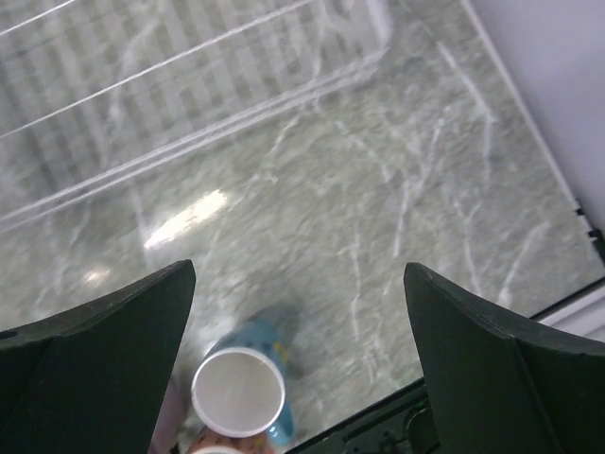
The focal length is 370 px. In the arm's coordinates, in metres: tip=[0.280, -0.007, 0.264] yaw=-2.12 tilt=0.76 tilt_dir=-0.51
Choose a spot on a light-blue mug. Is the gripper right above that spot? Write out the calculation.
Light-blue mug: at (238, 388)
Going straight down, the gripper lands at: (316, 215)
Offset right in the picture ≈ -0.075 m
Offset up in the picture ≈ -0.167 m
Picture right, in the arm's axes = (cos(yaw), sin(yaw)) = (cos(-2.12), sin(-2.12)) = (-0.522, -0.853)
Picture up, in the arm's axes = (-sin(yaw), cos(yaw)) = (0.853, -0.522)
Move = offset right × picture right + offset up × picture up = -0.075 × (-0.522, -0.853) + (-0.167) × (0.853, -0.522) = (-0.103, 0.151) m
New position = tip + move = (0.280, -0.007) + (-0.103, 0.151) = (0.177, 0.144) m
Distance to move = √((-0.103)² + 0.151²) = 0.183 m
Lined up (within 0.02 m)? 0.183 ≥ 0.02, so no
